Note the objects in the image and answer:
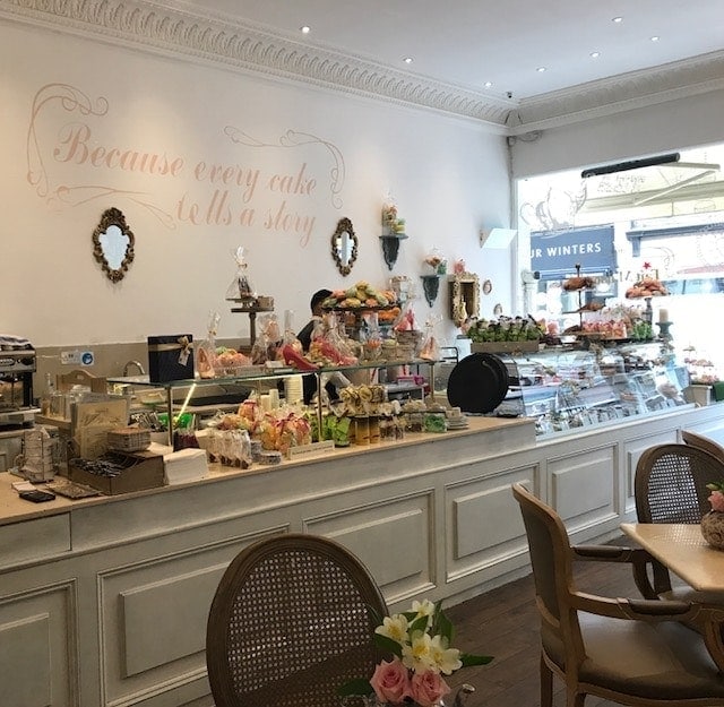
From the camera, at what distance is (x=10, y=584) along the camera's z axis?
2.62 meters

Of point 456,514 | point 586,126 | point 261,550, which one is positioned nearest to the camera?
point 261,550

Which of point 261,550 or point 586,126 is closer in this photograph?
point 261,550

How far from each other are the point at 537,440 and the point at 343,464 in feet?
5.34

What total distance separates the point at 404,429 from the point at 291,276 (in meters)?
2.53

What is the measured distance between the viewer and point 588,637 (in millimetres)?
2676

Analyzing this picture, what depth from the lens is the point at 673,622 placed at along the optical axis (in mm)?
2799

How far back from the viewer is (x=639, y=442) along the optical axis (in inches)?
227

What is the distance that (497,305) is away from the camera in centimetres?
804

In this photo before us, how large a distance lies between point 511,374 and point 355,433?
1.41 meters

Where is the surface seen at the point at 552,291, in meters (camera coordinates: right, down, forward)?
(2.05, -0.67, 8.63)

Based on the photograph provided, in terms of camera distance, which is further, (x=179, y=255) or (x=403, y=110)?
(x=403, y=110)

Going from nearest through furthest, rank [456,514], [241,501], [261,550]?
[261,550], [241,501], [456,514]

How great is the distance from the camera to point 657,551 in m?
2.65

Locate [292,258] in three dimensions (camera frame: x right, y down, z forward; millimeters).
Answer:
(-554, -756, 6387)

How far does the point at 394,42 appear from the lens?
620 cm

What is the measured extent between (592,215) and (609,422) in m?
3.39

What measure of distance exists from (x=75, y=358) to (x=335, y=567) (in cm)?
362

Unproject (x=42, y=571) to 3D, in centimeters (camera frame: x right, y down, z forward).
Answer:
(-108, 73, 270)

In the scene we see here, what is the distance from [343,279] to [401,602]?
11.1 feet

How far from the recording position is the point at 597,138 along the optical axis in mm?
7758

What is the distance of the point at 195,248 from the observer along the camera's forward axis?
576cm
